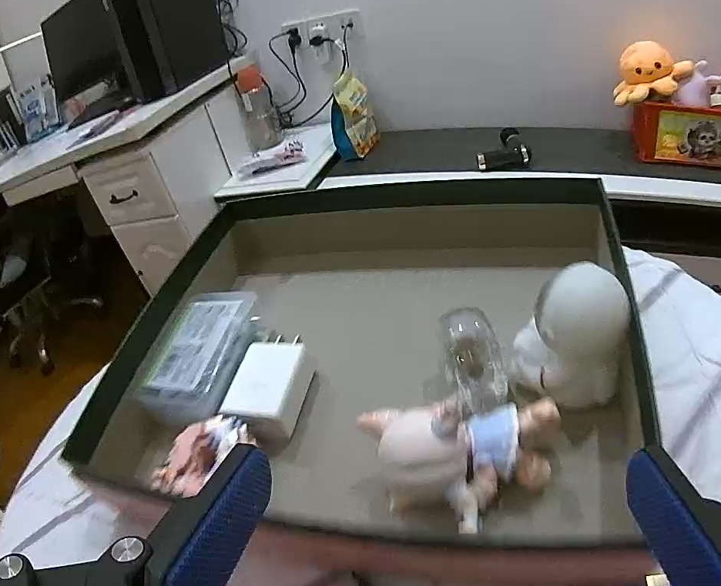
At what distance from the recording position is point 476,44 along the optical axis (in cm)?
113.4

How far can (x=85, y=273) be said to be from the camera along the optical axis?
1.86m

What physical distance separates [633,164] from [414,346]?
0.98 metres

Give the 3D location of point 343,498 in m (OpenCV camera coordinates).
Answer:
(-0.011, 0.098, 0.215)

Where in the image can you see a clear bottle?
(471, 360)

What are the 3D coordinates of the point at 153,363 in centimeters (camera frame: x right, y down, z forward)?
(-13.1, 4.2, 27.7)

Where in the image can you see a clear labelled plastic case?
(196, 346)

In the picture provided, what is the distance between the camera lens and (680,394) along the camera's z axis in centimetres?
20.2

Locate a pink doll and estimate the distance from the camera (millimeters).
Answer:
(454, 450), 179 millimeters

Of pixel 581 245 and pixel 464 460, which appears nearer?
pixel 464 460

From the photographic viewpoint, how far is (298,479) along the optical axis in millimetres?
230

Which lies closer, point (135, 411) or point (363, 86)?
point (135, 411)

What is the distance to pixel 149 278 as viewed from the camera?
1354mm

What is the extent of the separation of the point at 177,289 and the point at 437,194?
190 millimetres

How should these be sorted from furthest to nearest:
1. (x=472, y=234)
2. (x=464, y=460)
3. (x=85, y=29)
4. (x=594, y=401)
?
(x=85, y=29)
(x=472, y=234)
(x=594, y=401)
(x=464, y=460)

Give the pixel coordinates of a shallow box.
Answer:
(632,333)

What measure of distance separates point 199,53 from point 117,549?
140.6 centimetres

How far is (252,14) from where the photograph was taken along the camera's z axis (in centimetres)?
126.2

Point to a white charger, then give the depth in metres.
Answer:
(266,383), 0.254 metres

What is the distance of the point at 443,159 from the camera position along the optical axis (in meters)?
1.15

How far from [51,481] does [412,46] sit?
4.203ft

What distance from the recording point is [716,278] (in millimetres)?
897
